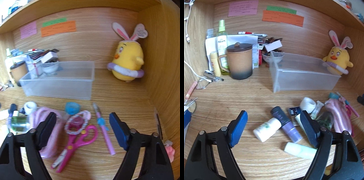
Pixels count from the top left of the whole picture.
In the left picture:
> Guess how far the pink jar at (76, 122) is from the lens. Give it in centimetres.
approx. 18.1 cm
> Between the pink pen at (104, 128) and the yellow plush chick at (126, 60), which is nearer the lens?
the pink pen
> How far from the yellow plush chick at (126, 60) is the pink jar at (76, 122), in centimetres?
approx. 26.2 cm
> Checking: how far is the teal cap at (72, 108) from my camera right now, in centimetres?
approx. 20.0 cm
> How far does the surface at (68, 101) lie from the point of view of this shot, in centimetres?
approx. 25.9 cm
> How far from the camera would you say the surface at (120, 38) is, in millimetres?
approx. 357 mm
